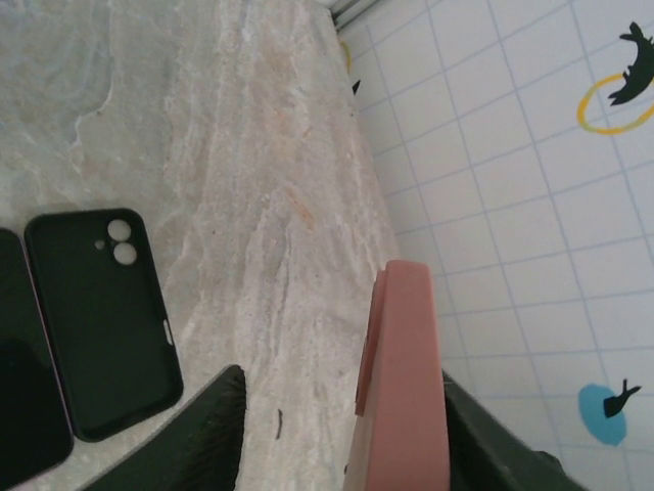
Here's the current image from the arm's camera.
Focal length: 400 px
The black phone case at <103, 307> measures 0.077 m across.
